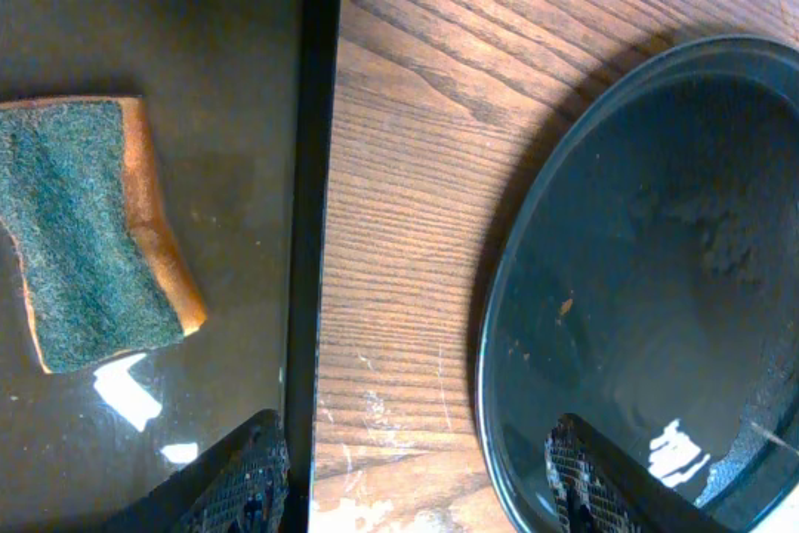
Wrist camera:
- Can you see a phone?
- nope
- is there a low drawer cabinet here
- nope
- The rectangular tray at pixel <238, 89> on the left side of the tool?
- yep
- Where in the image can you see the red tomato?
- This photo doesn't show any red tomato.
